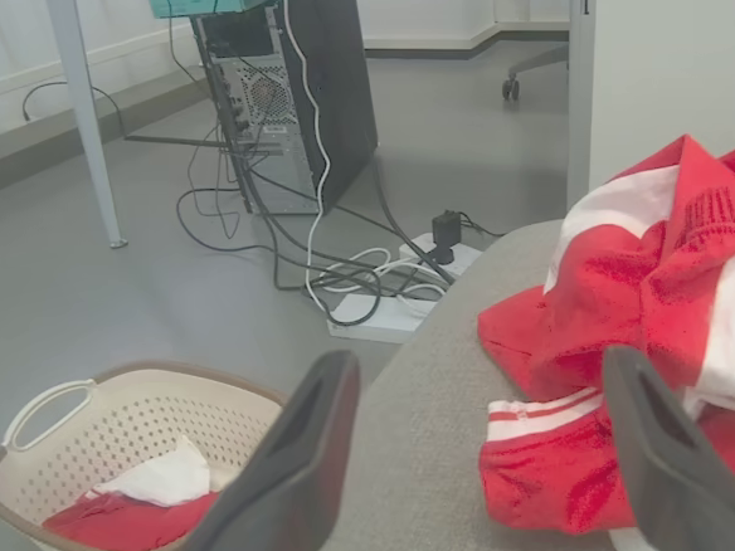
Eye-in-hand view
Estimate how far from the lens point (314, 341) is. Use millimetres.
1111 mm
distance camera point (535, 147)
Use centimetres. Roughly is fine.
175 cm
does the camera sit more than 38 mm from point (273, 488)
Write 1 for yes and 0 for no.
1
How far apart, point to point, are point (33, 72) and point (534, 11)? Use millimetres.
1875 mm
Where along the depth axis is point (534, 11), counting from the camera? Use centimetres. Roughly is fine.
266 cm
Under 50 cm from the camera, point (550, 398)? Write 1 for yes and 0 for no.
1
